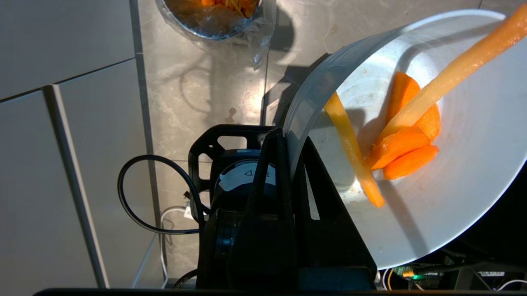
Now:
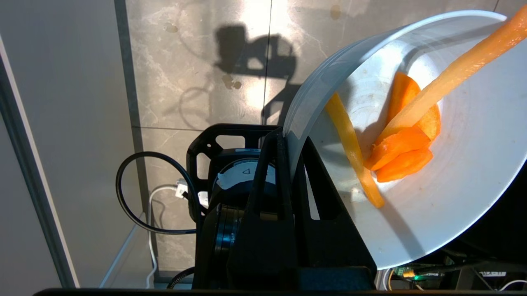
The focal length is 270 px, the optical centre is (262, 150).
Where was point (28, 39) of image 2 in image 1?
[83, 127]
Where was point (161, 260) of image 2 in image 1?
[170, 269]
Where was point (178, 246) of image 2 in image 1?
[185, 258]
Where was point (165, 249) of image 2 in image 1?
[173, 260]
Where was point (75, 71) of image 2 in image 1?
[110, 136]
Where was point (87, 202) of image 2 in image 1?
[117, 235]
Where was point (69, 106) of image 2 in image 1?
[106, 165]
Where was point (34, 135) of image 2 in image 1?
[85, 195]
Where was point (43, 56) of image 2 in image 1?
[90, 135]
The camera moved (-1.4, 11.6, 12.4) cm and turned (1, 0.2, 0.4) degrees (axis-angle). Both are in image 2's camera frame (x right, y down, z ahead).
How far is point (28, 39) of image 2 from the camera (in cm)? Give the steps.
Same point in image 1: (83, 127)
Lens distortion: small
With the camera's turn undone = (83, 127) rotated by (-1, -0.2, -0.4) degrees = (82, 133)
Disparity in y = 133 - 39 = 94 px
Pixels from centre = 133 - 150 = -17 px
Depth = (focal length * move down - pixels from centre * move ahead) / disparity = (270 * 11.6 - (-17) * 12.4) / 94 = (3132 - (-210.8)) / 94 = 3342.8 / 94 = 35.6 cm
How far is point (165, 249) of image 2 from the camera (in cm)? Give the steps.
Same point in image 1: (173, 260)
Lens distortion: small
With the camera's turn undone = (173, 260) rotated by (-1, -0.2, -0.4) degrees = (172, 266)
Disparity in y = 266 - 249 = 17 px
Pixels from centre = 266 - 150 = 116 px
Depth = (focal length * move down - pixels from centre * move ahead) / disparity = (270 * 11.6 - 116 * 12.4) / 17 = (3132 - 1438.4) / 17 = 1693.6 / 17 = 99.6 cm
